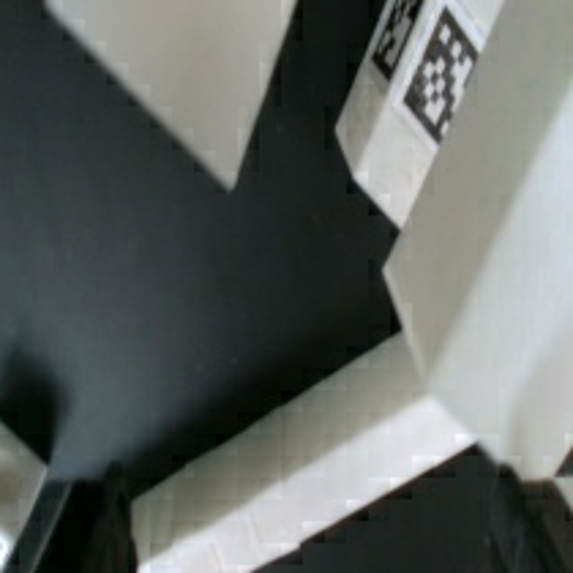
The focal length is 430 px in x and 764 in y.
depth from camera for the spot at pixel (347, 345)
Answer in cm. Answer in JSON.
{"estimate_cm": 20.0}
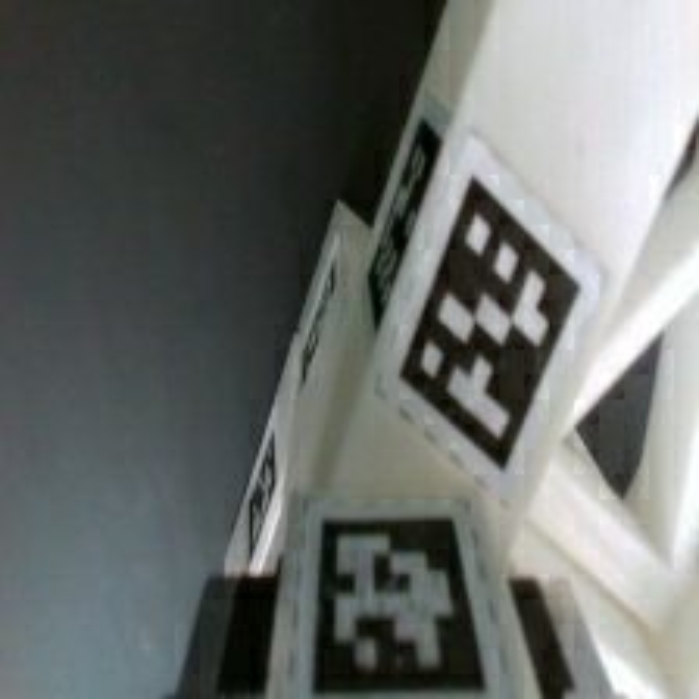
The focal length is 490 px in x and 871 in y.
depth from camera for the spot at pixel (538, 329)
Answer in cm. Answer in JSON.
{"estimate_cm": 7.3}
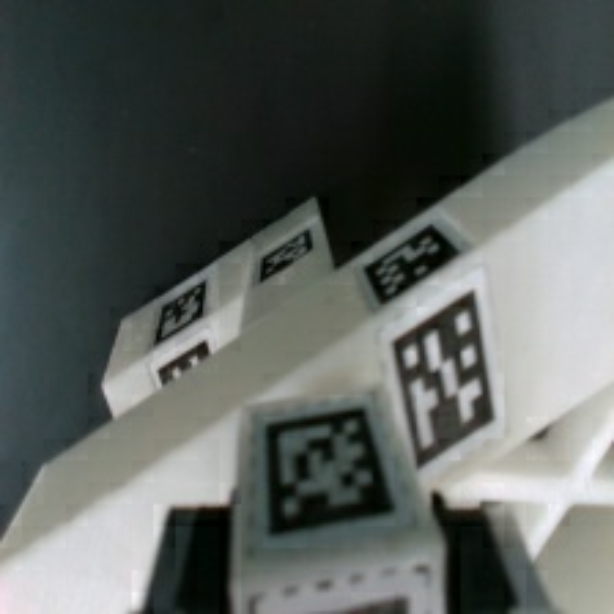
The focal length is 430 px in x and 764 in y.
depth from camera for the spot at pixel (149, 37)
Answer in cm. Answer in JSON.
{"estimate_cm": 17.7}
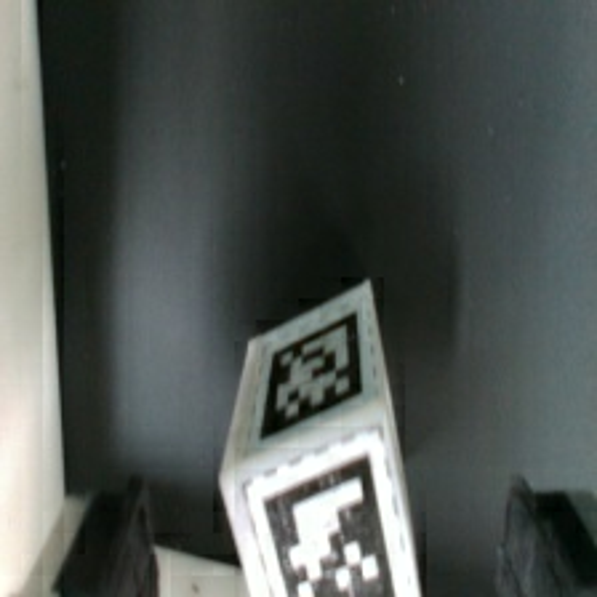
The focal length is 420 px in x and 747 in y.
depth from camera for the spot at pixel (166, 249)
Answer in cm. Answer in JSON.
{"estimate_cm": 10.0}
